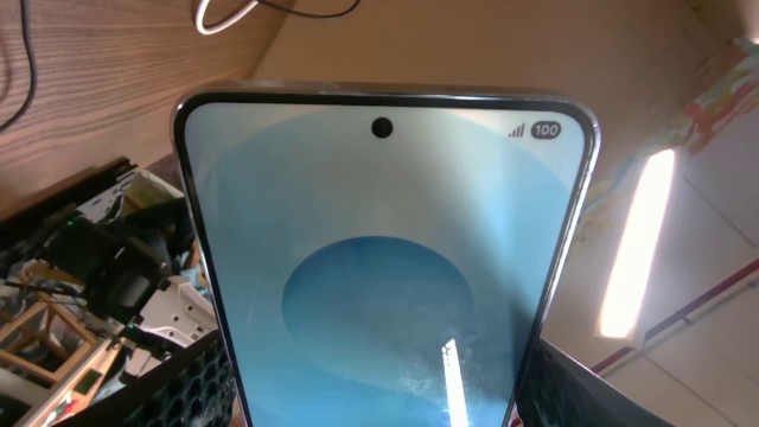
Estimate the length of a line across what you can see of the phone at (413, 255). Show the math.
True size ≈ 7.4 cm
Edge pixels: (203, 255), (563, 255)
Apparent size = 563 - 203 = 360 px
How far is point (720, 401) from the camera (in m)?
2.046
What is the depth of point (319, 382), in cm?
9.5
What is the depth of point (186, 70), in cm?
53.9
